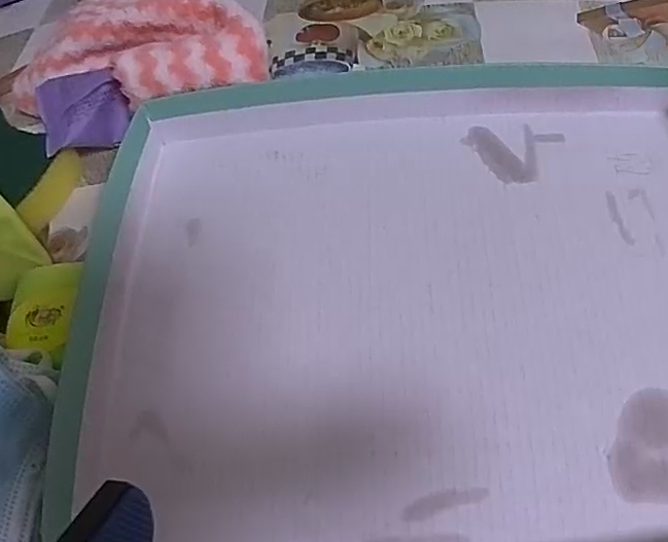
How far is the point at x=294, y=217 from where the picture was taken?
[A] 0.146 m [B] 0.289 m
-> B
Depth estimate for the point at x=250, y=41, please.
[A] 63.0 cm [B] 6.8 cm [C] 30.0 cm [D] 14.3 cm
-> C
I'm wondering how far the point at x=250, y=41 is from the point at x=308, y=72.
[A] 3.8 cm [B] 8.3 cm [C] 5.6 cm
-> C
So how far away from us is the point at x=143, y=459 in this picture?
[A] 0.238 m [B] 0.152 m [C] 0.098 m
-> A
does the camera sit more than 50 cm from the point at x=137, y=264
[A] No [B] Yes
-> A
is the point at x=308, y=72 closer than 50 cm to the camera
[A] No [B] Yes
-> B
